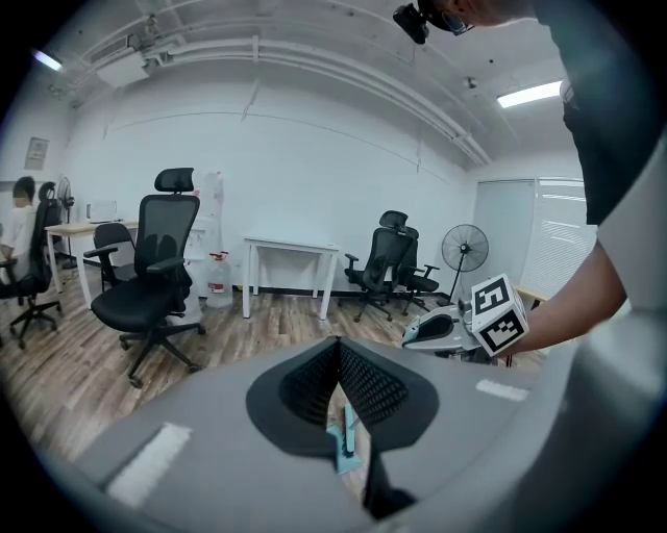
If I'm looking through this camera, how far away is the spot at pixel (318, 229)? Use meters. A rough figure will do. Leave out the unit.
1.78
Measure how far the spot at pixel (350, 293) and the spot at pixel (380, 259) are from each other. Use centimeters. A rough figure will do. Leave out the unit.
79
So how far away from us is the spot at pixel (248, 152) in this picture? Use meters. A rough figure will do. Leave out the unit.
1.35
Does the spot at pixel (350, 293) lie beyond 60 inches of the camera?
Yes
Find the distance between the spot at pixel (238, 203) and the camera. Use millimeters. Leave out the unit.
1466
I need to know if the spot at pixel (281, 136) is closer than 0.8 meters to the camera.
No
